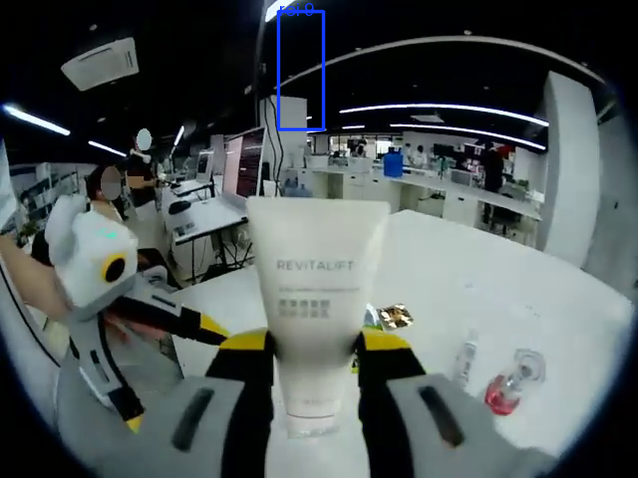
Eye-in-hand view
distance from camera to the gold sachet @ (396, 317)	362 millimeters.
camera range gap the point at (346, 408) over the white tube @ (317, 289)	115 millimeters.
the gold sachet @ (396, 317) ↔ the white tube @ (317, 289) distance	339 millimeters.
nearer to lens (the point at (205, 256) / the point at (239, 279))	The point at (239, 279).
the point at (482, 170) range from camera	3248 millimeters.
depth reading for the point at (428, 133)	4466 millimeters.
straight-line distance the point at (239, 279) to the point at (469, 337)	532 millimeters.
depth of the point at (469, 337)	283 millimeters.
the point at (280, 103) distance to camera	3871 millimeters.
